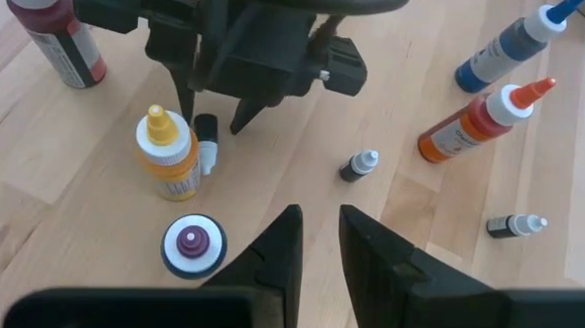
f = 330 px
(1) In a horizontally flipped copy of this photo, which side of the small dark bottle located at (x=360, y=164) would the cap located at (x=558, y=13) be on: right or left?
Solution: left
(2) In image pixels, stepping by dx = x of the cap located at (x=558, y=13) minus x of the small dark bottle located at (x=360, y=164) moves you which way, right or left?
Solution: right
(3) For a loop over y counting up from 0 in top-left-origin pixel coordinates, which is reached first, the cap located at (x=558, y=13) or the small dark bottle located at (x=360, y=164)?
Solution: the cap
